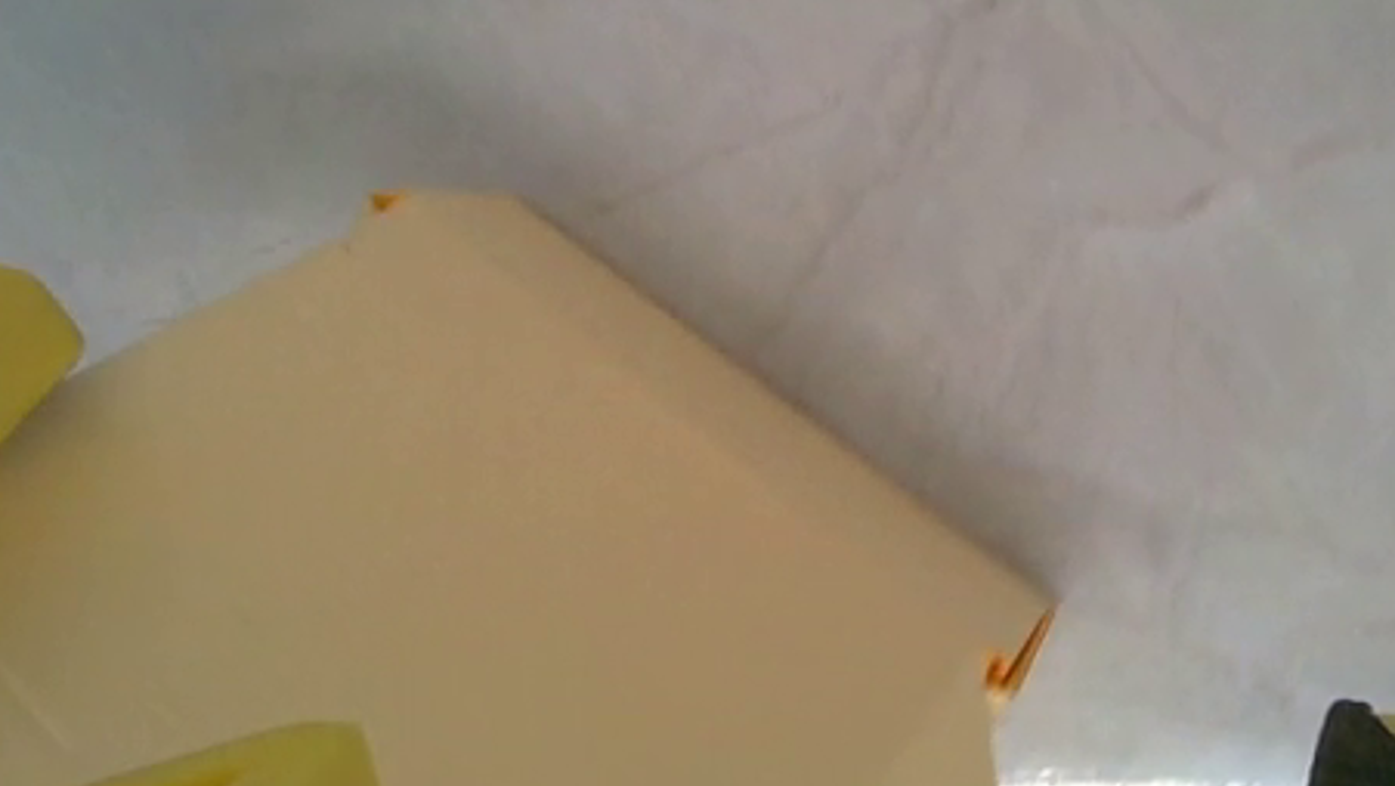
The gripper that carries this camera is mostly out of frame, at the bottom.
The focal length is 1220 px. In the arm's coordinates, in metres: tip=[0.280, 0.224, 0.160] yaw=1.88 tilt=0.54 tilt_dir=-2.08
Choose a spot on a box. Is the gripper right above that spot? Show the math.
Box: pixel (474, 567)
Going straight down, the gripper lands at: (1148, 452)
Gap right in the image ≈ -0.088 m
Gap up in the image ≈ -0.008 m
Image right, in the arm's axes = (cos(yaw), sin(yaw)) = (cos(1.88), sin(1.88)) = (-0.304, 0.953)
Image up, in the arm's axes = (-sin(yaw), cos(yaw)) = (-0.953, -0.304)
Move = gap right × image right + gap up × image up = -0.088 × (-0.304, 0.953) + (-0.008) × (-0.953, -0.304) = (0.034, -0.081) m
Target = tip + move = (0.280, 0.224) + (0.034, -0.081) = (0.314, 0.143) m
Distance to move = √(0.034² + (-0.081)²) = 0.088 m
Lined up (within 0.02 m)? 0.088 ≥ 0.02, so no
